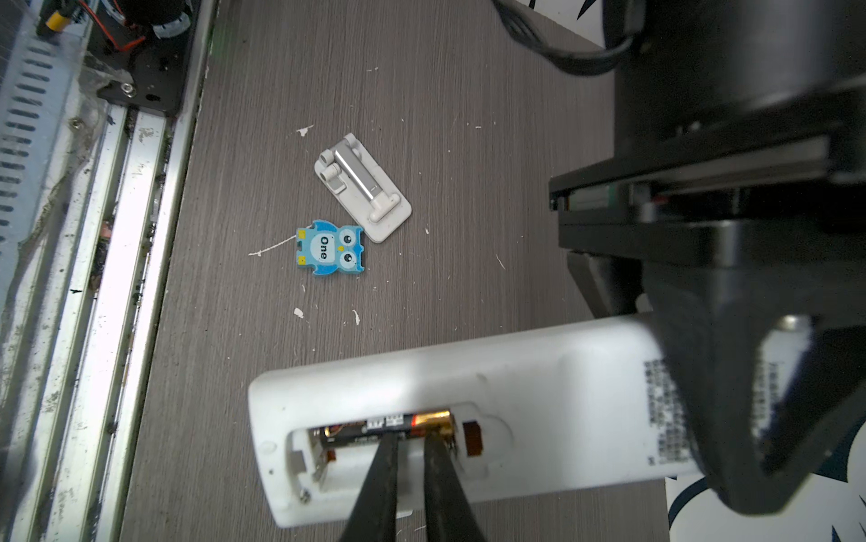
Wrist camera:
How far is it from the fingertips to the battery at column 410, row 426?
Answer: roughly 0.6 cm
